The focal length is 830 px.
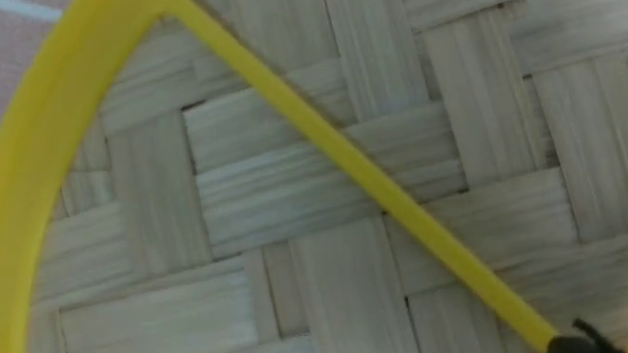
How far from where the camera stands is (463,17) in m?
0.15

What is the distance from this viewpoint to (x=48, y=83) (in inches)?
6.07

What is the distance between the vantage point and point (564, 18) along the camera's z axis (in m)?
0.15

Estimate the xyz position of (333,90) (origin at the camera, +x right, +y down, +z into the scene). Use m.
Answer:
(0.004, -0.016, 0.150)

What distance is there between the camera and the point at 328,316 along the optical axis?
142 mm

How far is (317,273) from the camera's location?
14.4cm

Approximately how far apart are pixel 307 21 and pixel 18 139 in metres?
0.06

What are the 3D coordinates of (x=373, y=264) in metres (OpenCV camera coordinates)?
(0.010, 0.015, 0.144)

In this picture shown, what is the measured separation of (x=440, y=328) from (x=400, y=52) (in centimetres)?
5.0

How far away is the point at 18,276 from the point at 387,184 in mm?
69

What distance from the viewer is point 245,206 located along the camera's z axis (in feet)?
0.48

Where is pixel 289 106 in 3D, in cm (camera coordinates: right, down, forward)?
(-0.4, -1.2, 14.9)

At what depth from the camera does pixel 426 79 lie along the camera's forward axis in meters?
0.15

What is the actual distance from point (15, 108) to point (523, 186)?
9.2cm

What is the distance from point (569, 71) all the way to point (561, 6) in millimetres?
12

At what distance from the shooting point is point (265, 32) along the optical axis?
15.4cm

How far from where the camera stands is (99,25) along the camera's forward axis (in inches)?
6.11
